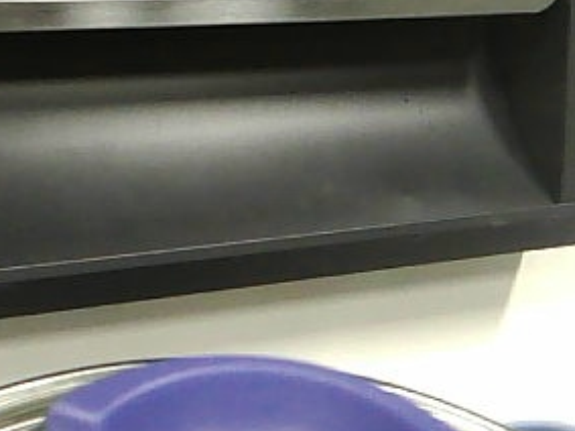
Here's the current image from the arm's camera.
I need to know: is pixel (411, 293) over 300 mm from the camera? yep
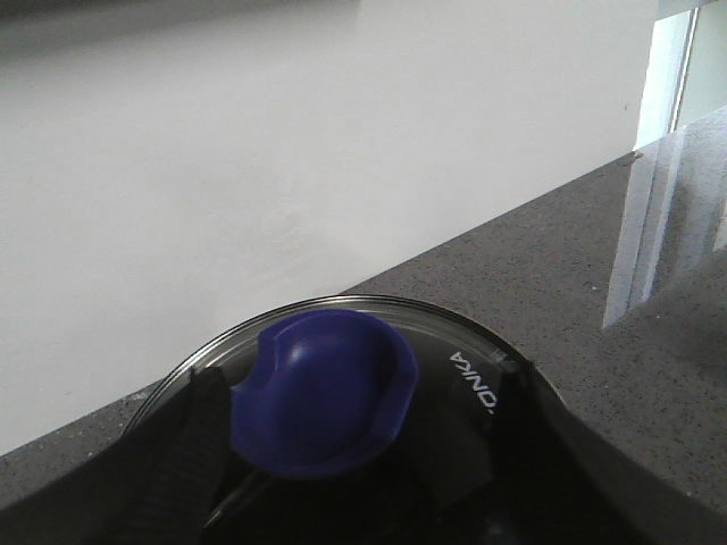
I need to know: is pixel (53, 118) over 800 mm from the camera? nope
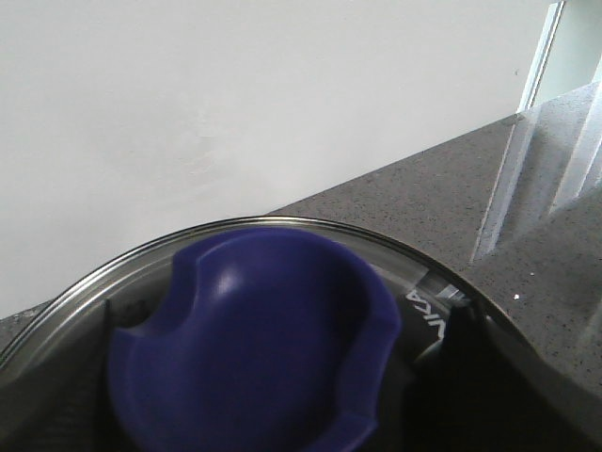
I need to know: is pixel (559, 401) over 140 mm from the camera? nope
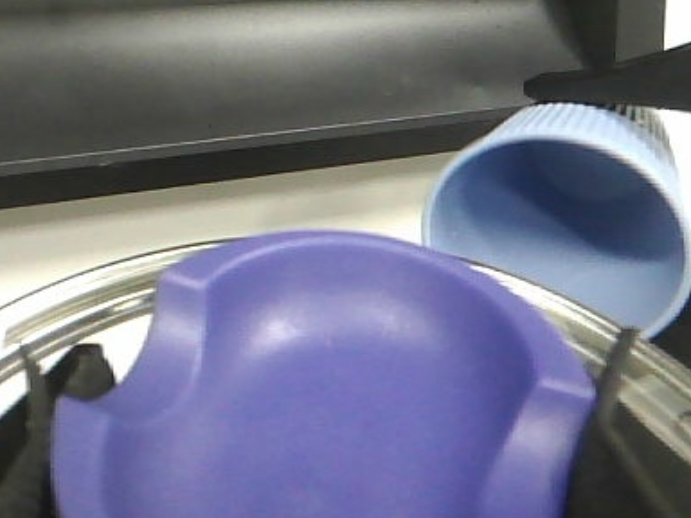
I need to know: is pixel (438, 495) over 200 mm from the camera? nope
